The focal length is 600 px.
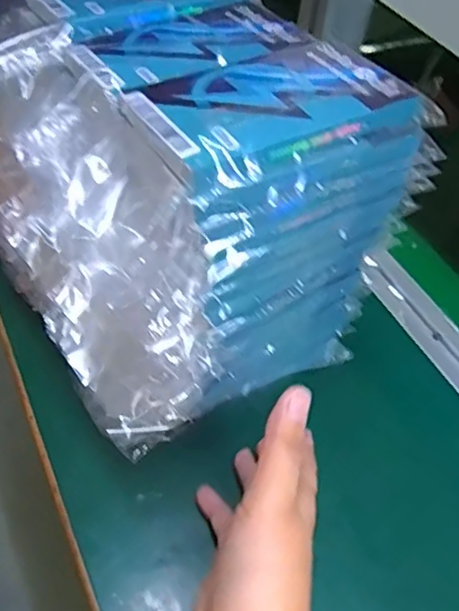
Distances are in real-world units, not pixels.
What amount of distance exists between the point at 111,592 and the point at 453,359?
315mm

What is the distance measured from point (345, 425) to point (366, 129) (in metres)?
0.204

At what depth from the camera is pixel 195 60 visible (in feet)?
1.127

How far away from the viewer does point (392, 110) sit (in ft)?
1.012

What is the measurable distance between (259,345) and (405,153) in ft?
0.440

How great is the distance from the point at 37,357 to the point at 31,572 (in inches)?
29.78

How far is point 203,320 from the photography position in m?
0.319

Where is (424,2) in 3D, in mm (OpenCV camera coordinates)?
(230, -356, 757)

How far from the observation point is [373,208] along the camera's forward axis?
0.343m

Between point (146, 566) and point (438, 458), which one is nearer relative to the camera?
point (146, 566)

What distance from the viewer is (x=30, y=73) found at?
1.201 ft

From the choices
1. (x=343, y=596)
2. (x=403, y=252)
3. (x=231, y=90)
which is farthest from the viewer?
(x=403, y=252)

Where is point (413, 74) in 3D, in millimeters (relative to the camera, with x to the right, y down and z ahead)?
(203, -254, 700)

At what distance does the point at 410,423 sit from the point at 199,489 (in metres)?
0.162

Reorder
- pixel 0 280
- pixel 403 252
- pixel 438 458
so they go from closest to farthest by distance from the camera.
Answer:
pixel 438 458, pixel 0 280, pixel 403 252

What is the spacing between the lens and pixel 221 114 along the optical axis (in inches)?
11.79

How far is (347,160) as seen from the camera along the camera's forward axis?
307mm

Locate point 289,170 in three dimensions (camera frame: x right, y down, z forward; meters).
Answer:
(0.028, -0.062, 0.289)

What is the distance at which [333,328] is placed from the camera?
434 mm

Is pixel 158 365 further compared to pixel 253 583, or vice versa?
pixel 158 365

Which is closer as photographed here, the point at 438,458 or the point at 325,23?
the point at 438,458

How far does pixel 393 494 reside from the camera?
15.40 inches

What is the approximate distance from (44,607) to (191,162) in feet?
3.121
